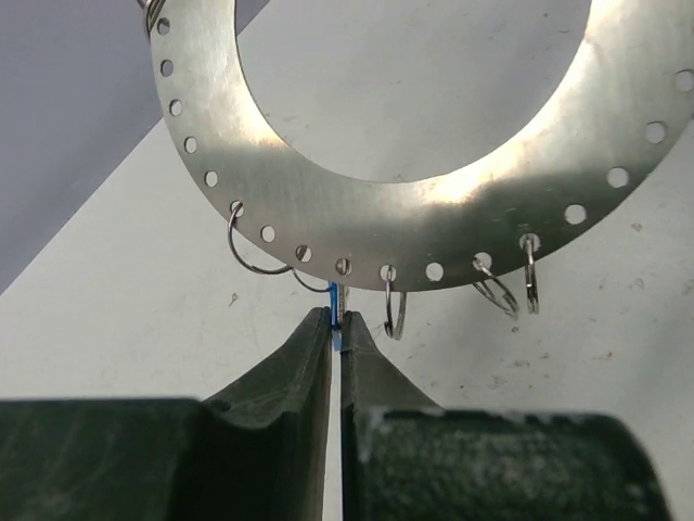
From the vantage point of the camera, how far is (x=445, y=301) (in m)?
0.298

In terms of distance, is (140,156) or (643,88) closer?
(643,88)

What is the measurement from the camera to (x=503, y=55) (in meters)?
0.387

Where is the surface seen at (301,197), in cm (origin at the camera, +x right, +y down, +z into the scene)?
(-1.1, -1.6, 12.1)

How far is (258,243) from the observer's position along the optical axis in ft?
0.412

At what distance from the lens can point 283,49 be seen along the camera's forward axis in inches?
21.03

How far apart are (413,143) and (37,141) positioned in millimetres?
427

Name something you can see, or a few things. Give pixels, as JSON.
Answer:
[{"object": "thin blue key", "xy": [335, 313]}]

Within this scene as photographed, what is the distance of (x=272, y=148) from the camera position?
4.81 inches

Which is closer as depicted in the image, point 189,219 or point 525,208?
point 525,208

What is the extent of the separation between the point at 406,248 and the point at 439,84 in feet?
1.082

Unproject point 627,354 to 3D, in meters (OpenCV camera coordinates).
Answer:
(0.146, 0.049, 0.240)

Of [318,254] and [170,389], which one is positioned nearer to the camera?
[318,254]

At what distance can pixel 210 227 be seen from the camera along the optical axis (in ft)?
1.400

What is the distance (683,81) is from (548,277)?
7.67 inches

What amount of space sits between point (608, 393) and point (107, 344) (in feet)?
1.242

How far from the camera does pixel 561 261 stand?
28.0 cm

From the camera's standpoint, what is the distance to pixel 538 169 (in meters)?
0.104
